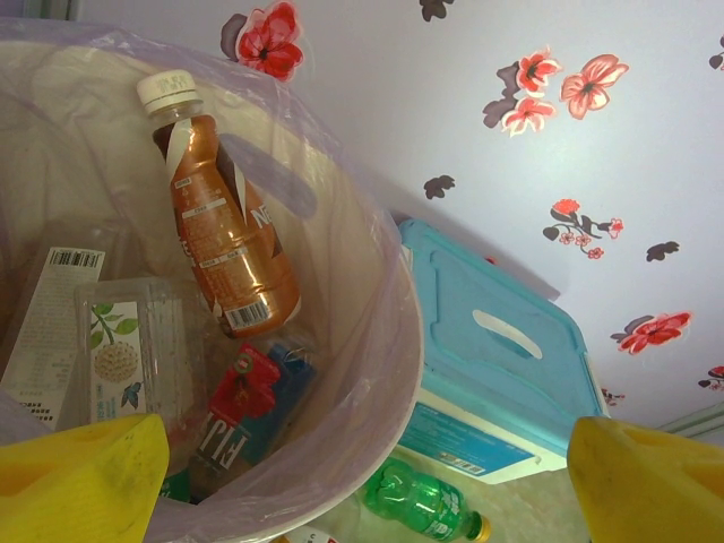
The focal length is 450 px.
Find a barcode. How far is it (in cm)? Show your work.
Position in the image: (242, 317)
Edge pixels: (229, 321), (267, 310)
Span in pixels = √((267 − 229)² + (321 − 310)²) = 40 px
Physical span ≈ 2.5 cm
Distance = focal length × physical span ÷ span in pixels = 450 × 2.5 ÷ 40 = 28.1 cm
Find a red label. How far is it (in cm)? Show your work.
Position in the image: (244, 395)
Edge pixels: (229, 423), (268, 358)
Span in pixels = √((268 − 229)² + (423 − 358)²) = 76 px
Physical span ≈ 5.1 cm
Distance = focal length × physical span ÷ span in pixels = 450 × 5.1 ÷ 76 = 30.2 cm
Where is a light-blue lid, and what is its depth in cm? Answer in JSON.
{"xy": [503, 350], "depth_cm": 51.5}
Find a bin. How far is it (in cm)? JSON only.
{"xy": [82, 155], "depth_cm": 27.9}
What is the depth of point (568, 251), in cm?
63.7
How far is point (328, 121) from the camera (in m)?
0.54
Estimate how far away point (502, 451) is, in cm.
53.2
